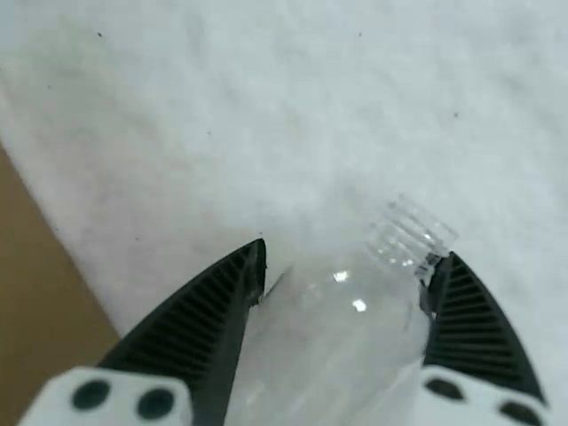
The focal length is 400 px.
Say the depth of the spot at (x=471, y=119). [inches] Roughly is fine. It's roughly 5in from the lens.
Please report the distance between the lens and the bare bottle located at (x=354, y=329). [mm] About 143mm from the camera.
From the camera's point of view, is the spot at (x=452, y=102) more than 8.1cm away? yep
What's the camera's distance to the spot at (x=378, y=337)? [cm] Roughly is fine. About 14cm from the camera.
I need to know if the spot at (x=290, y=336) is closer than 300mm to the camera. yep
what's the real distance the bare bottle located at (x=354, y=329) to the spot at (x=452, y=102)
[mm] They're about 85mm apart.
